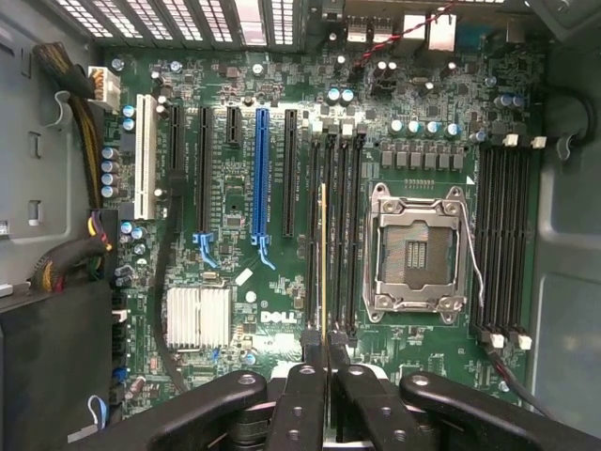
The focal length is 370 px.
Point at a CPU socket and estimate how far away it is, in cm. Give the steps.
Pixel: (416, 239)
Endpoints: (413, 311), (417, 198)
Size in pixels = √((417 - 413)² + (311 - 198)²) = 113 px
True size ≈ 8.3 cm
Distance = focal length × true size / size in pixels = 370 × 8.3 / 113 = 27.2 cm
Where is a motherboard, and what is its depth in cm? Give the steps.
Pixel: (331, 168)
Endpoints: (121, 231), (534, 220)
Size in pixels = √((534 - 121)² + (231 - 220)²) = 413 px
True size ≈ 30.3 cm
Distance = focal length × true size / size in pixels = 370 × 30.3 / 413 = 27.1 cm
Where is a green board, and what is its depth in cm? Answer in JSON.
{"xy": [406, 343], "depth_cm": 27.8}
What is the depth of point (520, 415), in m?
0.08
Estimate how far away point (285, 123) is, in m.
0.27
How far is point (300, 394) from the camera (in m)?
0.09
